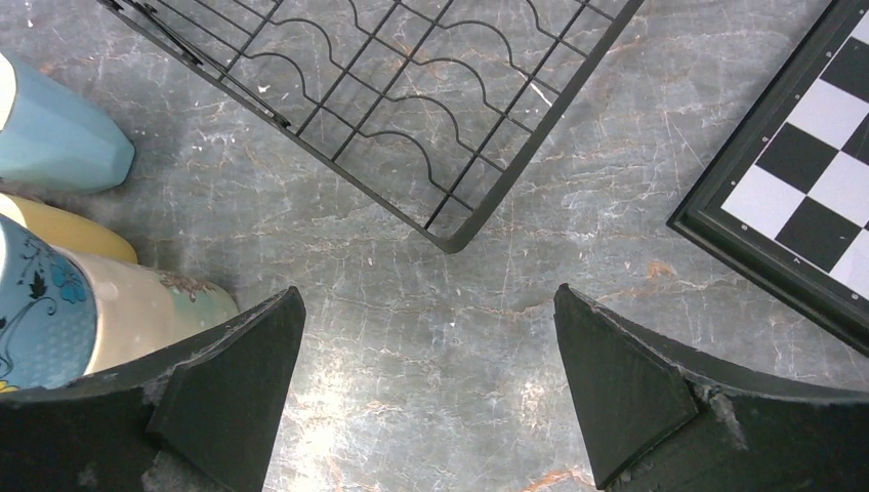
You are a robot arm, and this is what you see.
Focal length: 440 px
Prompt: Between the rack near (420, 89) and the blue cup near (46, 292), which object is the farther one from the gripper's fingertips?
Response: rack

Prompt: Which direction, right or left, gets the blue cup near (46, 292) over to the black-and-white checkered board near (797, 199)?
Response: right

Prompt: does moving the black-and-white checkered board near (797, 199) to the blue cup near (46, 292) mean bringing it closer to the camera or farther from the camera?
Response: closer

Prompt: Should the blue cup near (46, 292) go down or up in the frame in order to reach the black-and-white checkered board near (797, 199)?
Response: up

